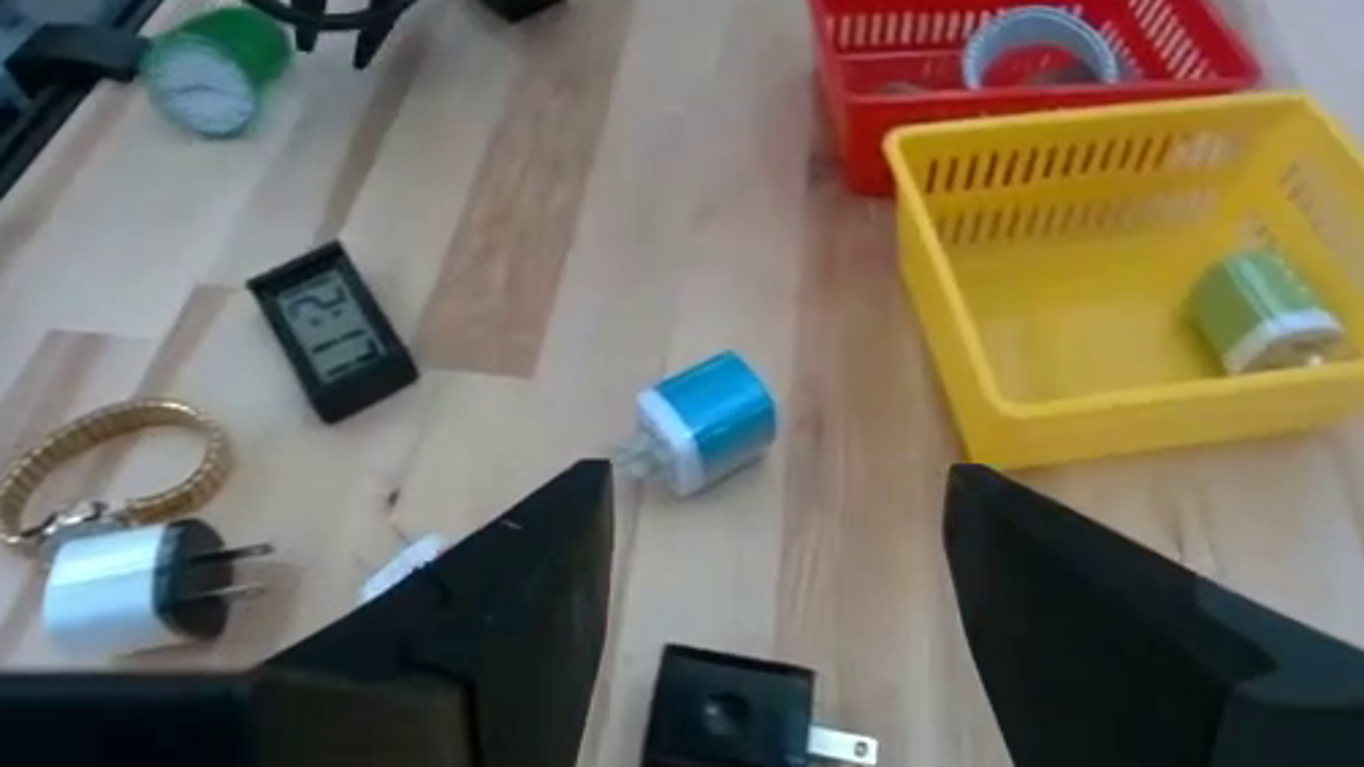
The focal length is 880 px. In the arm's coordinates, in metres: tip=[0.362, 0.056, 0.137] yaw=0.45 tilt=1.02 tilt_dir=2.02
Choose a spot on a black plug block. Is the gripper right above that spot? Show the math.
Black plug block: pixel (738, 724)
Where the gripper would land: (741, 742)
Gap right in the picture ≈ 0.000 m
Gap up in the picture ≈ 0.004 m
Picture right, in the arm's axes = (cos(yaw), sin(yaw)) = (cos(0.45), sin(0.45)) = (0.900, 0.435)
Picture up, in the arm's axes = (-sin(yaw), cos(yaw)) = (-0.435, 0.900)
Move = gap right × picture right + gap up × picture up = 0.000 × (0.900, 0.435) + 0.004 × (-0.435, 0.900) = (-0.002, 0.004) m
New position = tip + move = (0.362, 0.056) + (-0.002, 0.004) = (0.360, 0.060) m
Length of the move = √((-0.002)² + 0.004²) = 0.004 m
Lined up (within 0.02 m)? 0.004 < 0.02, so yes
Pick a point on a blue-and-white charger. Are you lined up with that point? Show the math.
Blue-and-white charger: pixel (709, 421)
Where the gripper would land: (741, 742)
Gap right in the picture ≈ -0.007 m
Gap up in the picture ≈ 0.088 m
Picture right, in the arm's axes = (cos(yaw), sin(yaw)) = (cos(0.45), sin(0.45)) = (0.900, 0.435)
Picture up, in the arm's axes = (-sin(yaw), cos(yaw)) = (-0.435, 0.900)
Move = gap right × picture right + gap up × picture up = -0.007 × (0.900, 0.435) + 0.088 × (-0.435, 0.900) = (-0.045, 0.076) m
New position = tip + move = (0.362, 0.056) + (-0.045, 0.076) = (0.317, 0.132) m
Length of the move = √((-0.045)² + 0.076²) = 0.088 m
Lined up (within 0.02 m)? 0.088 ≥ 0.02, so no
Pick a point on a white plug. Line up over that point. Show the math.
White plug: pixel (128, 586)
Where the gripper would land: (741, 742)
Gap right in the picture ≈ -0.159 m
Gap up in the picture ≈ 0.038 m
Picture right, in the arm's axes = (cos(yaw), sin(yaw)) = (cos(0.45), sin(0.45)) = (0.900, 0.435)
Picture up, in the arm's axes = (-sin(yaw), cos(yaw)) = (-0.435, 0.900)
Move = gap right × picture right + gap up × picture up = -0.159 × (0.900, 0.435) + 0.038 × (-0.435, 0.900) = (-0.160, -0.035) m
New position = tip + move = (0.362, 0.056) + (-0.160, -0.035) = (0.202, 0.021) m
Length of the move = √((-0.160)² + (-0.035)²) = 0.164 m
Already lined up (within 0.02 m)? 0.164 ≥ 0.02, so no
